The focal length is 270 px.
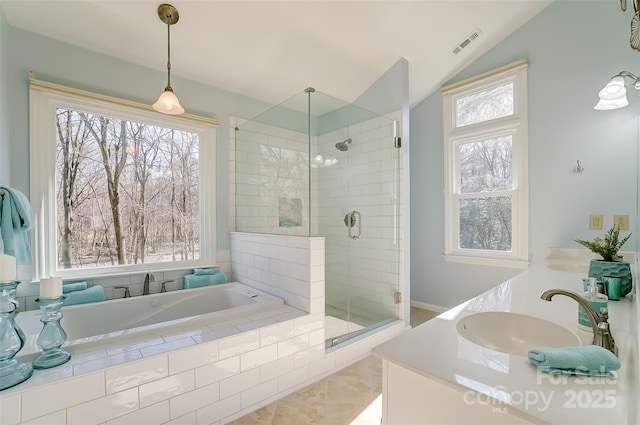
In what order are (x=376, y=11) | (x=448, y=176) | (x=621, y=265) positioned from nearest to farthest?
(x=621, y=265) < (x=376, y=11) < (x=448, y=176)

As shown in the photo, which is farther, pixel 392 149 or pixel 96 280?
pixel 392 149

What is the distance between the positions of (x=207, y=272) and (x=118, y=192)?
3.49 ft

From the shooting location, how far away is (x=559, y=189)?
2490 millimetres

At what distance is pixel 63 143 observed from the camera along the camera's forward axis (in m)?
2.14

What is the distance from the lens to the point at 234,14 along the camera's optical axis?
2.07m

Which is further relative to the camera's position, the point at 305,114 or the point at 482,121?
the point at 482,121

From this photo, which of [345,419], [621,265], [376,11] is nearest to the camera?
[621,265]

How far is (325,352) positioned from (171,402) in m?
1.07

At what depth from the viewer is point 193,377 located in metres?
1.50

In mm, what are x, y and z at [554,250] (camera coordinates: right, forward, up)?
(2139, 2451, -347)

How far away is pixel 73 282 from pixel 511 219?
4.05 meters

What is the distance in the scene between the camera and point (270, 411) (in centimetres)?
170

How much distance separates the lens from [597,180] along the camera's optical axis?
2281 mm

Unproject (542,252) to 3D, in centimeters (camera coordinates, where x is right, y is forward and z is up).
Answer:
(214, 259, -39)

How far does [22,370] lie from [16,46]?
221 cm

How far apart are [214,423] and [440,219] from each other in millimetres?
2946

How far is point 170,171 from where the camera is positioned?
2.63 m

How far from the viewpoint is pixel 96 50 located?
2188 millimetres

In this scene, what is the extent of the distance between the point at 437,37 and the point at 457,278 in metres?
2.54

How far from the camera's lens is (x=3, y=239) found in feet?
4.54

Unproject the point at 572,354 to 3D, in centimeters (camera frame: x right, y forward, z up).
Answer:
(63, 68, -36)

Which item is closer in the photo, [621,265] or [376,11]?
[621,265]
